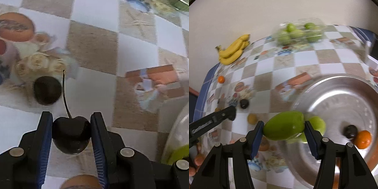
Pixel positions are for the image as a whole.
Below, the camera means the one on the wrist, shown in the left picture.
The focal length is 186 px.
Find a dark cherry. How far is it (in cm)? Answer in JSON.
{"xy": [47, 90], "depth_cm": 17.1}
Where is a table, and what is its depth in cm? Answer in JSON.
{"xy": [96, 42], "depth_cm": 22.7}
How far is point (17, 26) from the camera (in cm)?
21.1
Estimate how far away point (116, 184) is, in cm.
6.3
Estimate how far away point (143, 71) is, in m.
0.229
